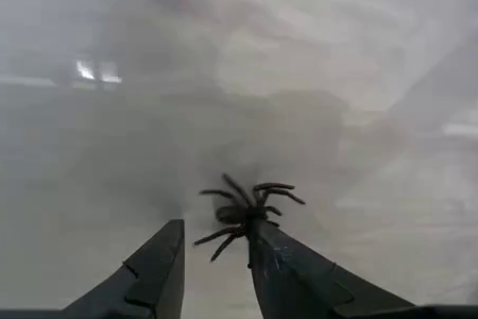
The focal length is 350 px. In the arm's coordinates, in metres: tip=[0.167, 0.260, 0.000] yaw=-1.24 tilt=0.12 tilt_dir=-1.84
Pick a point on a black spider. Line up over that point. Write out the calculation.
Black spider: pixel (242, 213)
Where the gripper would land: (223, 234)
Error right in the picture ≈ 0.006 m
Error up in the picture ≈ 0.008 m
Picture right, in the arm's axes = (cos(yaw), sin(yaw)) = (cos(-1.24), sin(-1.24)) = (0.325, -0.946)
Picture up, in the arm's axes = (-sin(yaw), cos(yaw)) = (0.946, 0.325)
Move = error right * picture right + error up * picture up = 0.006 * (0.325, -0.946) + 0.008 * (0.946, 0.325) = (0.010, -0.003) m
New position = tip + move = (0.167, 0.260) + (0.010, -0.003) = (0.177, 0.257) m
Distance to move = sqrt(0.010^2 + (-0.003)^2) = 0.010 m
Lined up before moving (within 0.02 m)? 0.010 < 0.02, so yes
